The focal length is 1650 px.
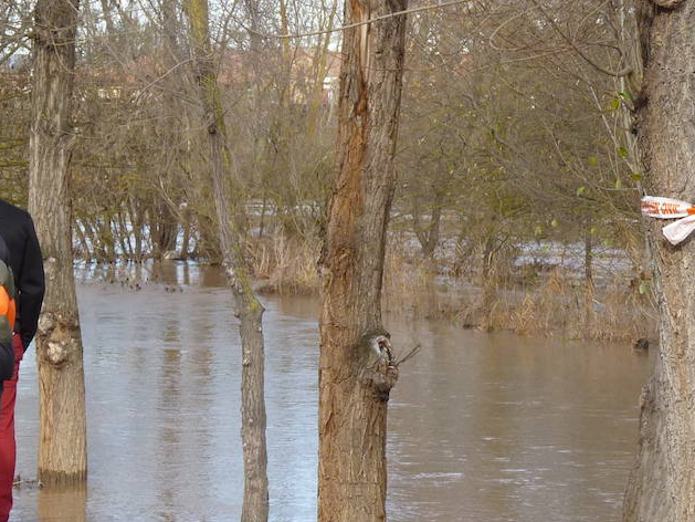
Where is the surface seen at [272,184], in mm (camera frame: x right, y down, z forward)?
(-1605, -1639, 35263)

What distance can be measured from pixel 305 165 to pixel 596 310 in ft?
29.8

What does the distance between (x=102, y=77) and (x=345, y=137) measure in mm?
5628

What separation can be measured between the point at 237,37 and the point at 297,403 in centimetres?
748

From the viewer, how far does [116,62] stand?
47.6 feet

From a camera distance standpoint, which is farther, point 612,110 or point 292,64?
point 292,64

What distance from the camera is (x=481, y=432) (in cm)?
1815

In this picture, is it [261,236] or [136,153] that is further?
[261,236]

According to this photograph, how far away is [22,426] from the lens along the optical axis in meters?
18.4

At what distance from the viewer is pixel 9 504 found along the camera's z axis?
28.7 ft

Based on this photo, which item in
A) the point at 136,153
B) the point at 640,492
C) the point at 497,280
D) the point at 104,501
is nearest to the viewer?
the point at 640,492

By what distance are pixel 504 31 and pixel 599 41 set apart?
94 cm

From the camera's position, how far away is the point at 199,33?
12.8 metres

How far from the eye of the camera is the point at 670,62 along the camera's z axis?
616cm

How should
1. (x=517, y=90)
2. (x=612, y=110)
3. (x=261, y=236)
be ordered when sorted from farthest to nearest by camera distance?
(x=261, y=236) → (x=517, y=90) → (x=612, y=110)

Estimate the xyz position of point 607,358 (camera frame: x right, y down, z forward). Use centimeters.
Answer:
(390, 147, 2507)

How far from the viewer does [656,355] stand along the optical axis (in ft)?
27.7

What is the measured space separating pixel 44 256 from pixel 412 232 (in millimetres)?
20080

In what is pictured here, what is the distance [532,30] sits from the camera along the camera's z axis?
10.1 m

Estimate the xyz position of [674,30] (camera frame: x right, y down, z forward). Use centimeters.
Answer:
(121, -85, 615)

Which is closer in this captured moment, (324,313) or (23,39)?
(324,313)

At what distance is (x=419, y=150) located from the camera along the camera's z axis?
99.2 ft

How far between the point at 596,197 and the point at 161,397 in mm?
7344
